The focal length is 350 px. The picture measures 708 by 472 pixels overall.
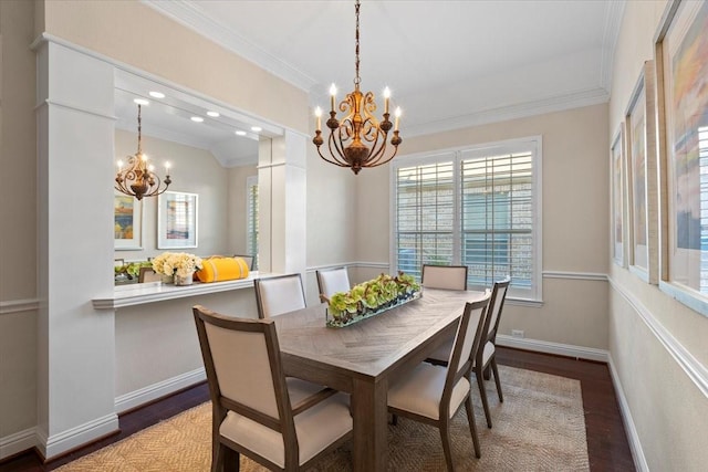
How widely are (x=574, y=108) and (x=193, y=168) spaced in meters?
5.44

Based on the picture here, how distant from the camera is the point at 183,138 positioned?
5.55 m

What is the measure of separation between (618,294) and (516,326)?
136cm

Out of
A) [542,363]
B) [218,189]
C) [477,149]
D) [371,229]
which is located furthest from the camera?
[218,189]

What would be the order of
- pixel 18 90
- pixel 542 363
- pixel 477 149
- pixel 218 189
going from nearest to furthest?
1. pixel 18 90
2. pixel 542 363
3. pixel 477 149
4. pixel 218 189

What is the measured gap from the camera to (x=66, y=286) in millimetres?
2139

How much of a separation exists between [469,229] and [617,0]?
8.13 feet

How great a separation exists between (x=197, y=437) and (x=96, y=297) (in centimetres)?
112

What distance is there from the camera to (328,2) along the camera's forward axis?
2701 mm

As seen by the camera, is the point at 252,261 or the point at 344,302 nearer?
the point at 344,302

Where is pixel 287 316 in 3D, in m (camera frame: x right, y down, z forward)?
(-0.45, 0.54, 2.34)

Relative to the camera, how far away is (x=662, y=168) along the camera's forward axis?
4.38 ft

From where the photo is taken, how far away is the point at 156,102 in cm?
278

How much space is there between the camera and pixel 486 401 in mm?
2352

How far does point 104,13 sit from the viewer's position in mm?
2295

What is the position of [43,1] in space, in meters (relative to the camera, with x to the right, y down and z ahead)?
(-1.84, -1.39, 2.06)

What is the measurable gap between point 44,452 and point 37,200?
1517mm

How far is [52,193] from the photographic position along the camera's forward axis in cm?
207

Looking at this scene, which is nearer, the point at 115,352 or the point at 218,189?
the point at 115,352

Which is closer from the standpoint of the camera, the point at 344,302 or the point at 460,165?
the point at 344,302

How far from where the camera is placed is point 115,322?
254cm

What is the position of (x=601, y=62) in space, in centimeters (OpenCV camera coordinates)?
(241, -169, 339)

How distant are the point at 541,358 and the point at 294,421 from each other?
124 inches
